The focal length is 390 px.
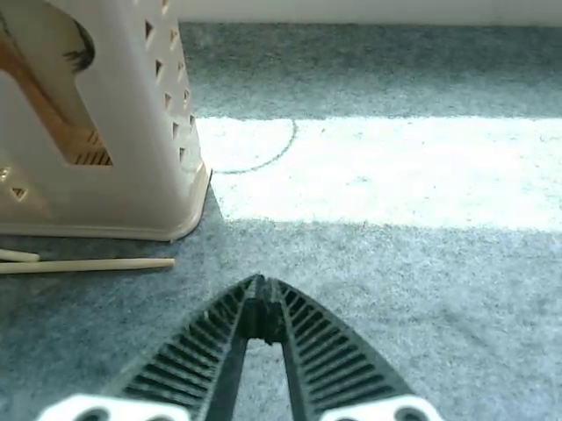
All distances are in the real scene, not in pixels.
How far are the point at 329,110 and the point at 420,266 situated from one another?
145 mm

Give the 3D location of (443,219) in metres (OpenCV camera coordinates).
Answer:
(0.091, 0.005, 0.239)

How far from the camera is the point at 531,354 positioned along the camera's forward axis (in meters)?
0.188

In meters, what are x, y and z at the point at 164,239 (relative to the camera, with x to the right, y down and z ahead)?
(-0.071, 0.016, 0.222)

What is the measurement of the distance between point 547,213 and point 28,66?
27.8 cm

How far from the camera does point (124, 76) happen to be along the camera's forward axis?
0.147 meters

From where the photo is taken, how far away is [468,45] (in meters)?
0.371

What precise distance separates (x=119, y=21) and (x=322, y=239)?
0.475ft

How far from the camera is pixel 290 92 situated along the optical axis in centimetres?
31.8

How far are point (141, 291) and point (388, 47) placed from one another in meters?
0.301

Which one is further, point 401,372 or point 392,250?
point 392,250

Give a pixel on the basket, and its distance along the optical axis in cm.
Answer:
(106, 115), 15.8 cm

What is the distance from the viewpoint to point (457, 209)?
244 mm

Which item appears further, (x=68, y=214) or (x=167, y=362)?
(x=68, y=214)

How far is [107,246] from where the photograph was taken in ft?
0.725

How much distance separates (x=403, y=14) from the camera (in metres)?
0.392

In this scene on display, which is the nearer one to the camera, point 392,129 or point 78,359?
point 78,359

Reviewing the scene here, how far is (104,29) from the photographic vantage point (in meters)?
0.132
